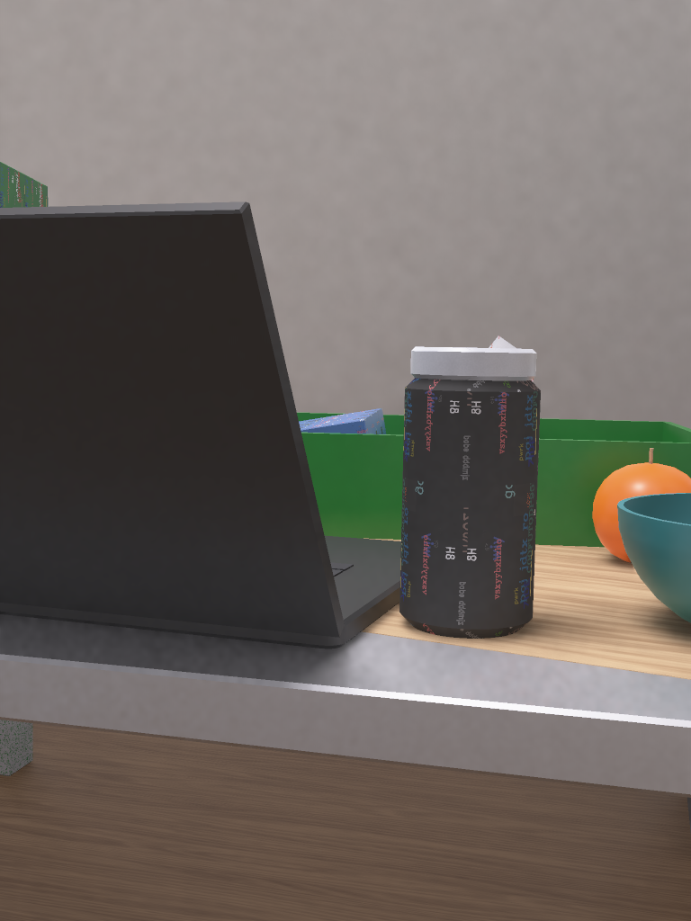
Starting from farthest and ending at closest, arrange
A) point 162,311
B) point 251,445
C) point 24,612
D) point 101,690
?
point 24,612
point 101,690
point 251,445
point 162,311

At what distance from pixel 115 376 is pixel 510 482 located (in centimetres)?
19.1

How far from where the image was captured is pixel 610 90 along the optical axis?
4.096m

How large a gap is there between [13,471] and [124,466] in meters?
0.057

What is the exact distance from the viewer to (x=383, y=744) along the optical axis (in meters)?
0.451

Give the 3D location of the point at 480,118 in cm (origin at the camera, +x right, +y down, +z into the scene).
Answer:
(46.8, -119.2, 392.3)

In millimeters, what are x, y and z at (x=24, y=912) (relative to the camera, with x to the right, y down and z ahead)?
(-555, 782, 1950)

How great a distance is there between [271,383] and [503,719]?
158 millimetres

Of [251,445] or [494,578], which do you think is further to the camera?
[494,578]

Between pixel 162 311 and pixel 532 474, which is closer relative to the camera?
pixel 162 311

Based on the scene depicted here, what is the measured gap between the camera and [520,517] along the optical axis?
53.1cm

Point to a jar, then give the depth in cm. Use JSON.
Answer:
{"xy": [470, 491], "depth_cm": 52.2}

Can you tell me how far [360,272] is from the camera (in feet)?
12.535

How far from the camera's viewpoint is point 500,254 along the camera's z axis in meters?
4.003

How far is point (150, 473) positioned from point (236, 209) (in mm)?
136

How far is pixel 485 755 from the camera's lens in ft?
1.446

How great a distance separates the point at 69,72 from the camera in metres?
3.422

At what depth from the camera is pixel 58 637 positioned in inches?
20.65
